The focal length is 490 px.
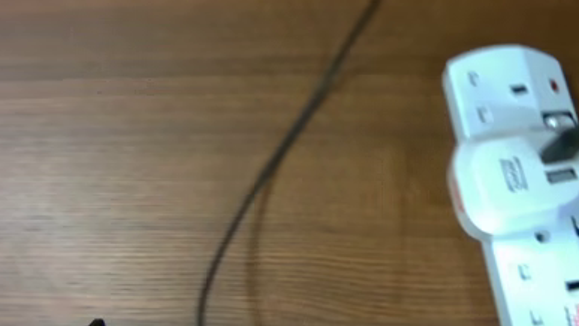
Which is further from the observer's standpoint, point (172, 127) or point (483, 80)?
point (172, 127)

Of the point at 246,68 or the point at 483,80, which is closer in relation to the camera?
the point at 483,80

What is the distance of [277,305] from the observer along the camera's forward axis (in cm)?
27.5

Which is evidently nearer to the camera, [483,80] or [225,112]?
[483,80]

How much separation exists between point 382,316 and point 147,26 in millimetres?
242

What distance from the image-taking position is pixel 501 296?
0.235 meters

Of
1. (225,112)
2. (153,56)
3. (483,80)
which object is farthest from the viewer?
(153,56)

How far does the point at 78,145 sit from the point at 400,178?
20.4cm

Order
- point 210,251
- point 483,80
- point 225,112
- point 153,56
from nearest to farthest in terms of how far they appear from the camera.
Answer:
point 483,80, point 210,251, point 225,112, point 153,56

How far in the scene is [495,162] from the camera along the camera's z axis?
0.217 meters

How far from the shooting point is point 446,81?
0.274 meters

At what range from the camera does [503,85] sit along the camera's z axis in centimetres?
26.0

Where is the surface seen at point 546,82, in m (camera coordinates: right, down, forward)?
(0.145, -0.045, 0.259)

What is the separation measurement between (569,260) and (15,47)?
373mm

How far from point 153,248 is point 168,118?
8.2cm

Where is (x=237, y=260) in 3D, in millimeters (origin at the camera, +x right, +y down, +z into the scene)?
(-29, 57, 286)

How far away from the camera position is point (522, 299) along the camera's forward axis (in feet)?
0.751

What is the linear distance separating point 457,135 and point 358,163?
6.0cm

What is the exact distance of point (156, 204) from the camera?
305 mm

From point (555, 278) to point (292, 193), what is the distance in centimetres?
15.1

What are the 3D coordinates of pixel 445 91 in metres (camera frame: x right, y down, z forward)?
(0.096, -0.044, 0.289)

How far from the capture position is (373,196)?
0.281 m

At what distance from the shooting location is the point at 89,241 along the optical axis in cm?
30.6
